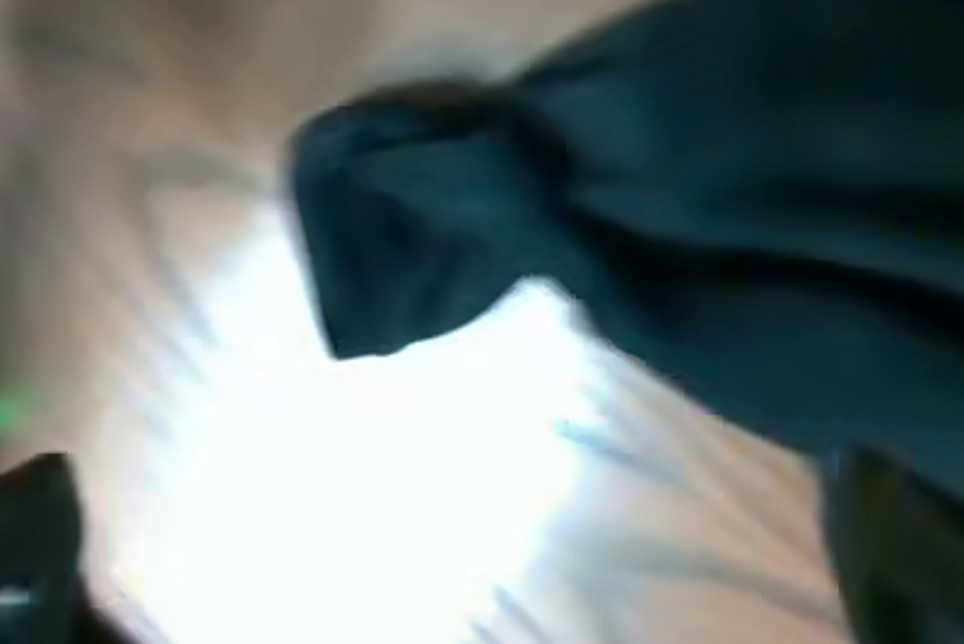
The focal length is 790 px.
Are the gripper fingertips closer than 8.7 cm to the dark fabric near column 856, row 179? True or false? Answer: False.
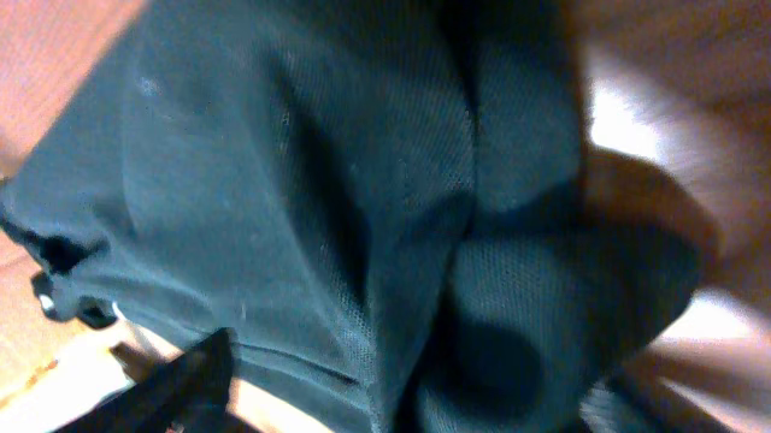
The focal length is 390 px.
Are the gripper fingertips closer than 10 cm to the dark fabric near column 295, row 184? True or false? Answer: True.
